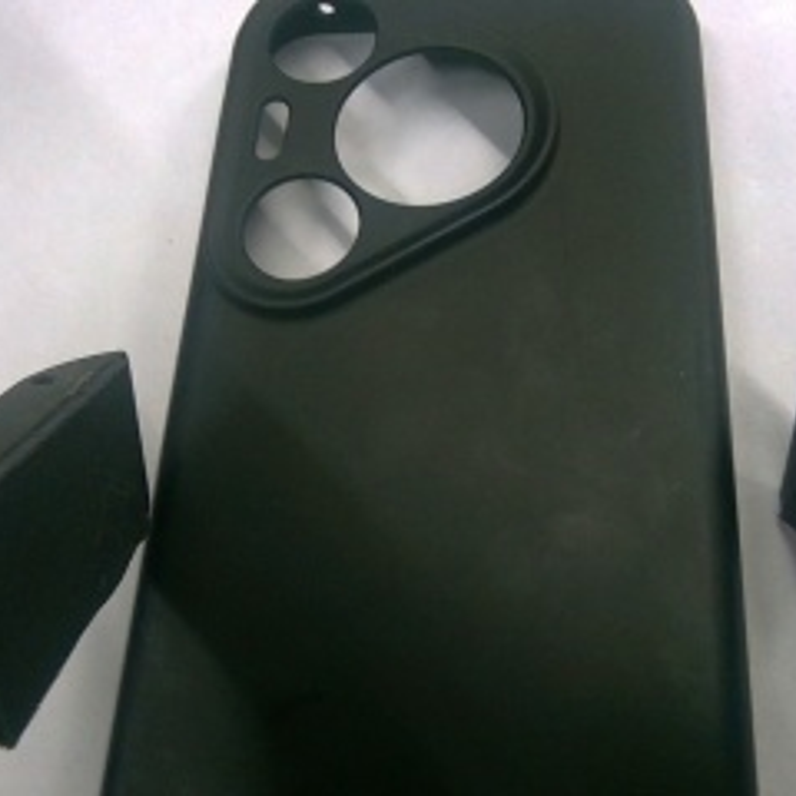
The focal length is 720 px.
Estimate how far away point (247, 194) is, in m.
0.108
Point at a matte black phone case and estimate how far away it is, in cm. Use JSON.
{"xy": [459, 436], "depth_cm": 9.3}
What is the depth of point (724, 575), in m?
0.084
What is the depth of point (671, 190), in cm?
10.2
